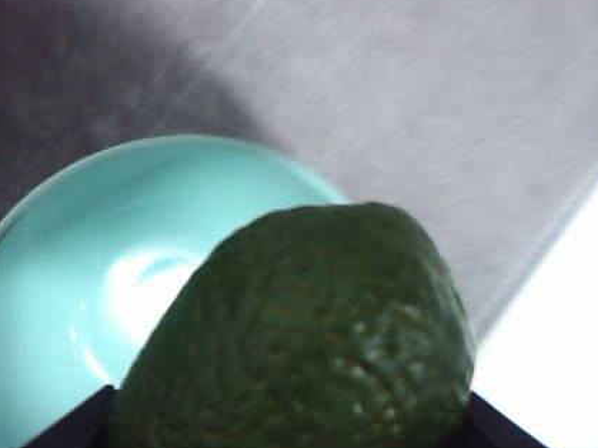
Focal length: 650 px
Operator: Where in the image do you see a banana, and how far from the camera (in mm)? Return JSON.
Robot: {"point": null, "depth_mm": null}
Operator: Where in the image do you see the avocado, and how far from the camera (in mm)? Return JSON.
Robot: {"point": [291, 398], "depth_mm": 83}
